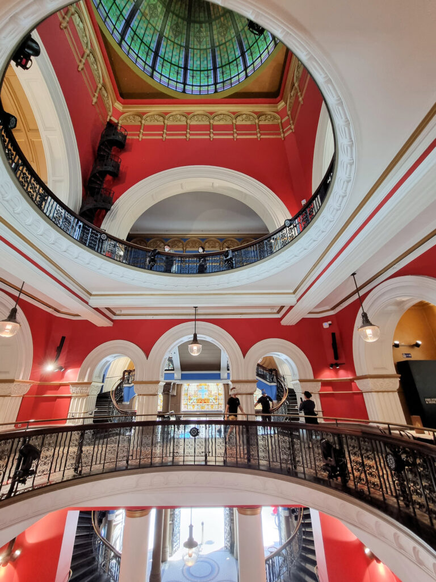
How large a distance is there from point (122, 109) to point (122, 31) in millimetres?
2478

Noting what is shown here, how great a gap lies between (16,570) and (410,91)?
11.5m

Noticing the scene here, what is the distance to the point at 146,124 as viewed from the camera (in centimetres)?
1023

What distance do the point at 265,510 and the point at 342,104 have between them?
18698mm

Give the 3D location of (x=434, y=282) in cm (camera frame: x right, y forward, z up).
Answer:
(368, 440, 14)

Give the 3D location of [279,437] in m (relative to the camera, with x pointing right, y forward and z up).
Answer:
(1.27, 5.35, -3.04)

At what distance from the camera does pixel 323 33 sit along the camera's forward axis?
7.69ft

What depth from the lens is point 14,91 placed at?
285 inches

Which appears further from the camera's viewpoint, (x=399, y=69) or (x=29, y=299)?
(x=29, y=299)

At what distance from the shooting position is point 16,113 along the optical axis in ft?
24.9

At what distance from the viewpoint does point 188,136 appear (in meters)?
10.0

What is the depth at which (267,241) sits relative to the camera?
715 cm

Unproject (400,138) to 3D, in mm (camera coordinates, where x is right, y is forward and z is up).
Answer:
(2007, 2836, 1670)

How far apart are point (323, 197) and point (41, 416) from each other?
941 cm

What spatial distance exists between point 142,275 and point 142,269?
0.16 metres

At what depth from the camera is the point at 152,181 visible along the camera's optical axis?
30.2 ft

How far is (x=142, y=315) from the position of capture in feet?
27.8

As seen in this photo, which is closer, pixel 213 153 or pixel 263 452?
pixel 263 452

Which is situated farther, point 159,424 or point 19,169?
point 159,424

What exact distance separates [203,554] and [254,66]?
2194 cm

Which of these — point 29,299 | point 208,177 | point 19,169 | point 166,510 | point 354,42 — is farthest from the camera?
point 166,510

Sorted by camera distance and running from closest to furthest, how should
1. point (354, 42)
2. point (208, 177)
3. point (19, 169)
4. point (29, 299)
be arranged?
point (354, 42) → point (19, 169) → point (29, 299) → point (208, 177)

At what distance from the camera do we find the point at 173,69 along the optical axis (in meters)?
11.1
